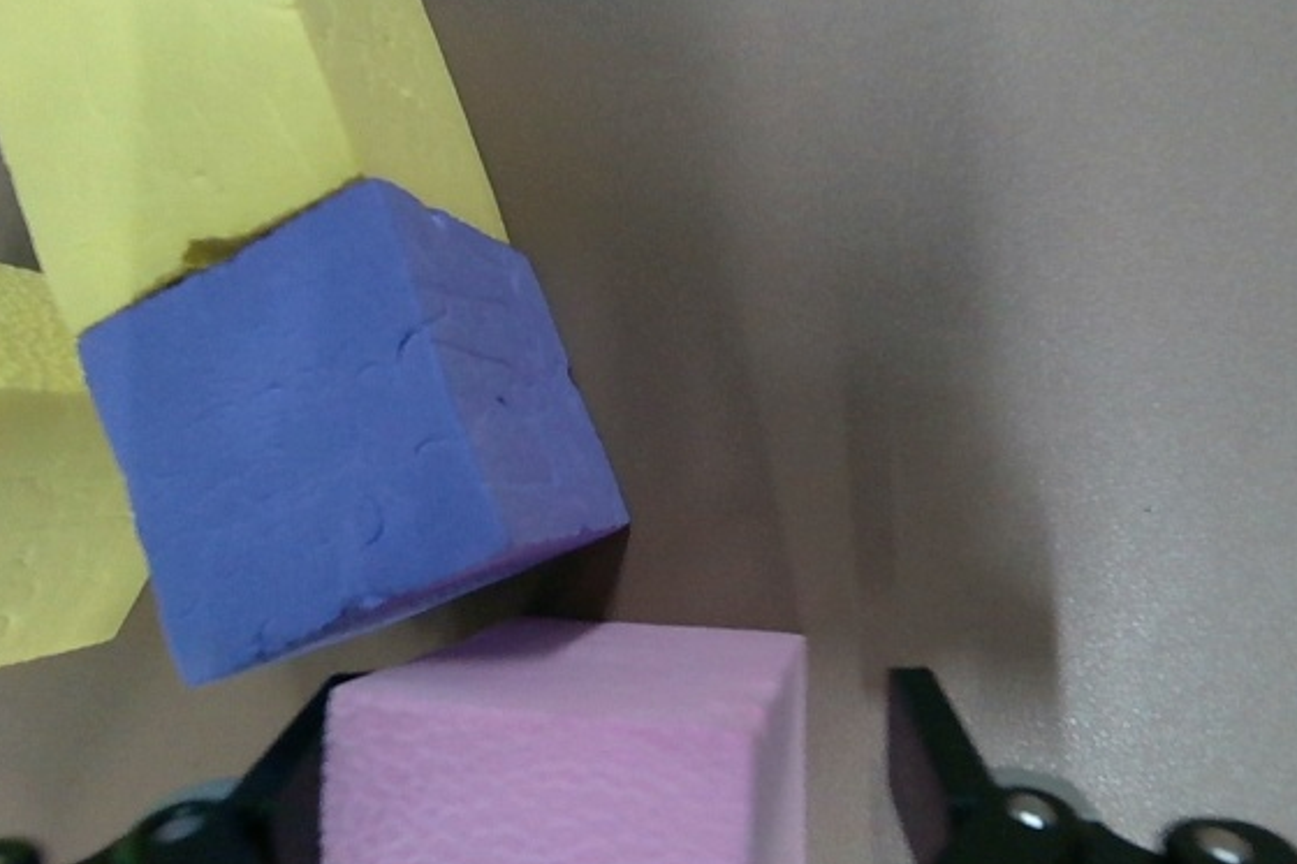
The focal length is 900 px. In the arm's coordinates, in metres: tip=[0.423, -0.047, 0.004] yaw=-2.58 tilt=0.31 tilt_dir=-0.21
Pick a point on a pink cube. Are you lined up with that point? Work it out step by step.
Pink cube: at (559, 777)
Spot straight below the gripper: (634, 705)
Error right in the picture ≈ 0.004 m
Error up in the picture ≈ 0.004 m
Picture right, in the arm's axes = (cos(yaw), sin(yaw)) = (cos(-2.58), sin(-2.58)) = (-0.846, -0.533)
Picture up, in the arm's axes = (-sin(yaw), cos(yaw)) = (0.533, -0.846)
Move = error right · picture right + error up · picture up = 0.004 · (-0.846, -0.533) + 0.004 · (0.533, -0.846) = (-0.001, -0.006) m
Target = tip + move = (0.423, -0.047) + (-0.001, -0.006) = (0.422, -0.053) m
Length of the move = √((-0.001)² + (-0.006)²) = 0.006 m
Lined up (within 0.02 m)? 0.006 < 0.02, so yes
